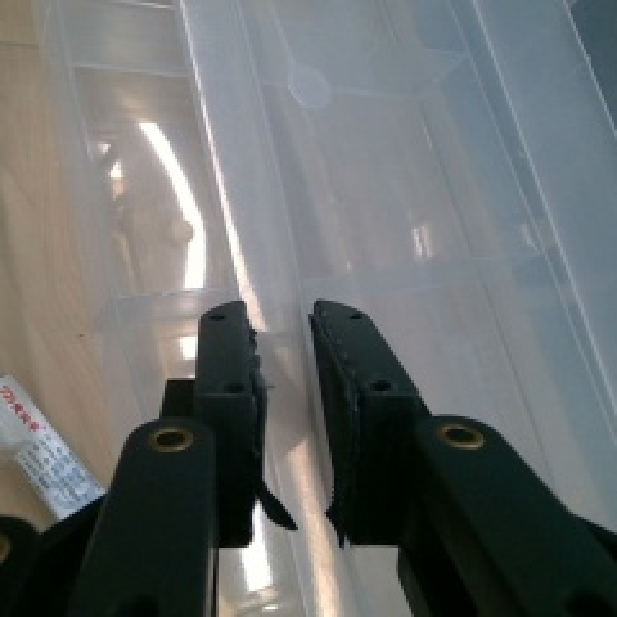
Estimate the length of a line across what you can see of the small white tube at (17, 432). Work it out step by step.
Actual span ≈ 1.8 cm
Opposite edges: (5, 443), (41, 414)
Apparent span = √((41 - 5)² + (443 - 414)²) = 46 px
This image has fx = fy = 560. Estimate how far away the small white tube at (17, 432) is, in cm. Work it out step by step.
Depth = focal length · actual span / apparent span = 560 · 1.8 / 46 = 21.9 cm
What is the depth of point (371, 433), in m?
0.078
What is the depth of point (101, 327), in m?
0.268
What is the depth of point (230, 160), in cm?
14.9
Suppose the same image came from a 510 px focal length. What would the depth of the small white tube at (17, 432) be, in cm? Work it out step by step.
Depth = focal length · actual span / apparent span = 510 · 1.8 / 46 = 20.0 cm
